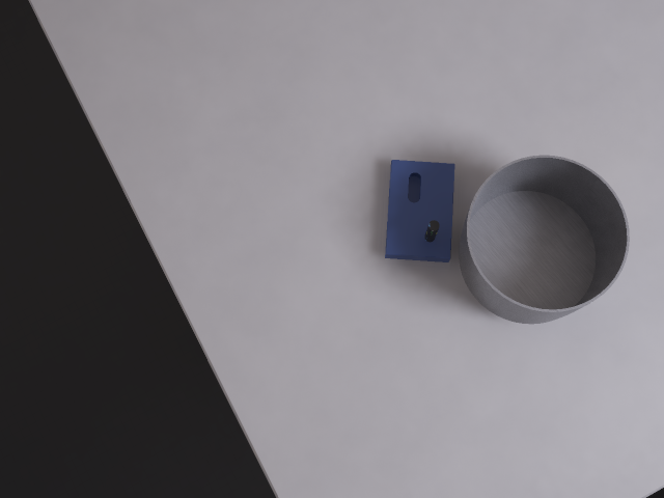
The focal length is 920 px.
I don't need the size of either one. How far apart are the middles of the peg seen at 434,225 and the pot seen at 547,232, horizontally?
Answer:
~3 in
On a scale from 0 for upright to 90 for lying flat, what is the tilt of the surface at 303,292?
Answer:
~90°
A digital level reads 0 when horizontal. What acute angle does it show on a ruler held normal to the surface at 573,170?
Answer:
~1°
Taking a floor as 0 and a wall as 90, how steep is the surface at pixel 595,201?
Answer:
~88°
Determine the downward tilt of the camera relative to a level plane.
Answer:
~76°
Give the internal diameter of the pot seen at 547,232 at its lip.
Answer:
~5 in
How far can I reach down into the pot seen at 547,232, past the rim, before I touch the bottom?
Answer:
~3 in
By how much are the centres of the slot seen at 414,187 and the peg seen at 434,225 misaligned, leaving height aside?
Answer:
~2 in
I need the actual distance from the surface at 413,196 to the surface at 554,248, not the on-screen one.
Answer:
~5 in
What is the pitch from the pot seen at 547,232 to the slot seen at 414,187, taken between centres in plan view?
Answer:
~4 in
